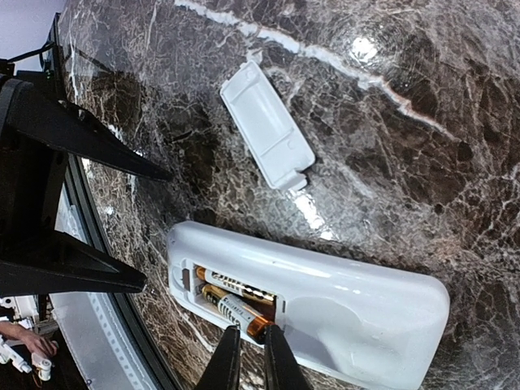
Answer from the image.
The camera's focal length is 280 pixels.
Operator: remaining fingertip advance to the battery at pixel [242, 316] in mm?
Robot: 9
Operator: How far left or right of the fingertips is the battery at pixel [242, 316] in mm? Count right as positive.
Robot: -4
